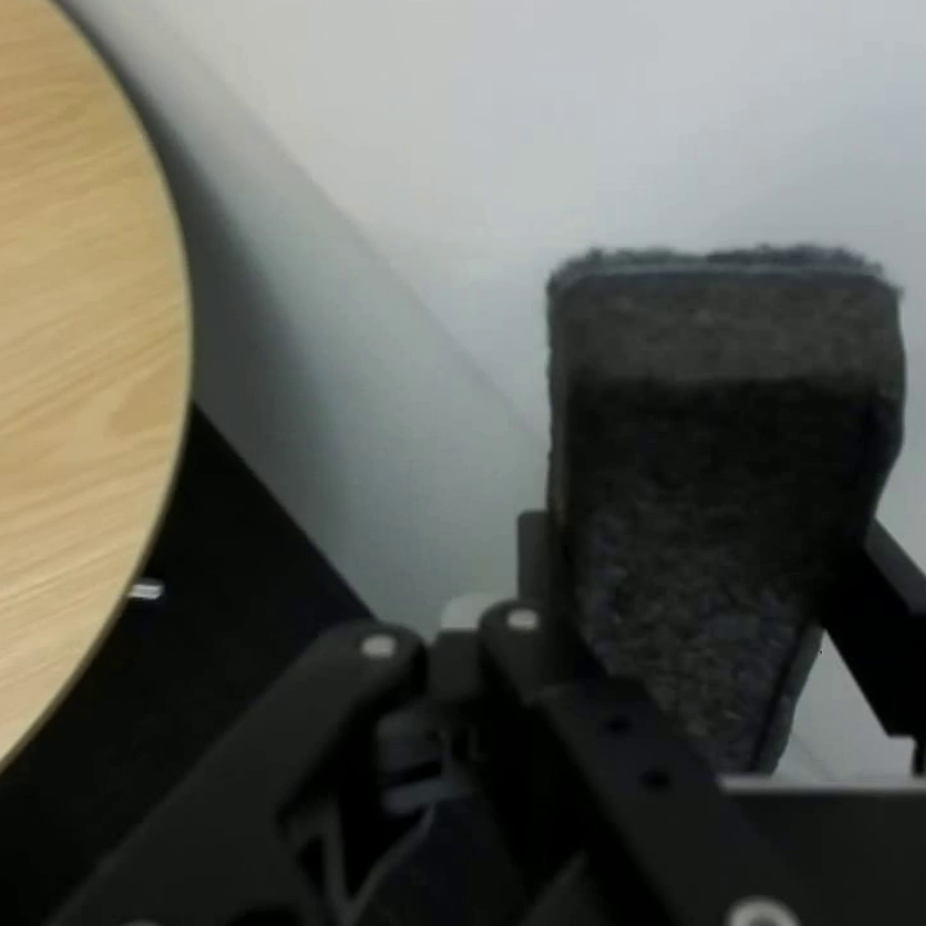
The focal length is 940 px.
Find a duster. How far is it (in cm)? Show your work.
Pixel: (733, 426)
Edges: (549, 511), (876, 509)
Size in the image = √((876 - 549)² + (511 - 509)²) = 327 px
Physical size ≈ 4.8 cm
Depth = focal length · physical size / size in the image = 940 · 4.8 / 327 = 13.8 cm
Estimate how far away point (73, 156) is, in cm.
61.4
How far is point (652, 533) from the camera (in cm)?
14.1
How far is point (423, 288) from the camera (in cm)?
51.3
